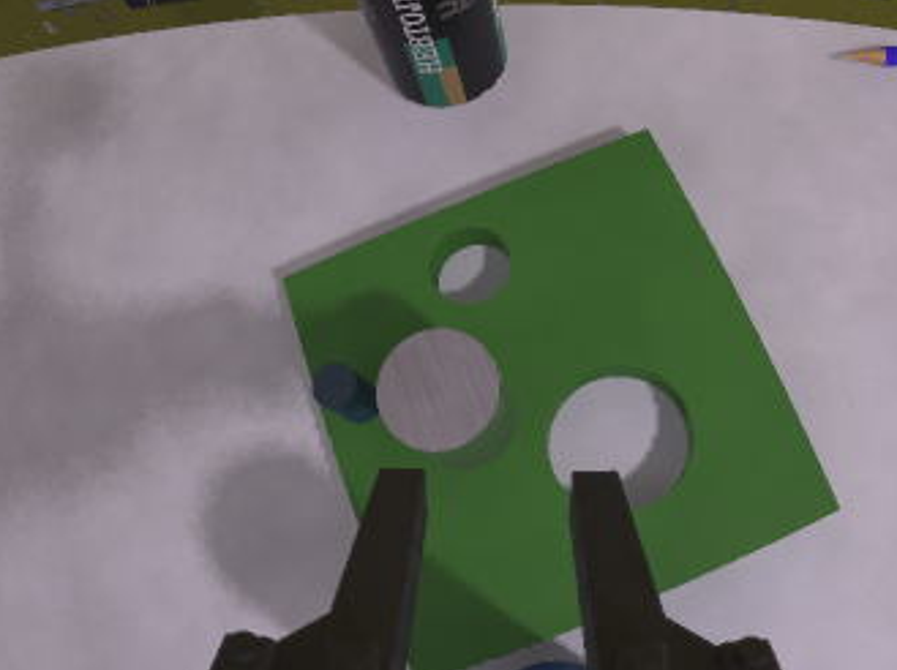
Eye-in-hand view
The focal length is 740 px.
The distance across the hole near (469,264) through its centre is 0.03 meters.
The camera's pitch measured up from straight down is 21°.
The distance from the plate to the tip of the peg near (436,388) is 0.04 meters.
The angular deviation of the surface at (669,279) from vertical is 90°.
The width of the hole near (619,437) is 0.05 meters.
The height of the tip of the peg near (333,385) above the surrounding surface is 0.03 meters.
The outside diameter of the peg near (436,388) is 0.04 meters.
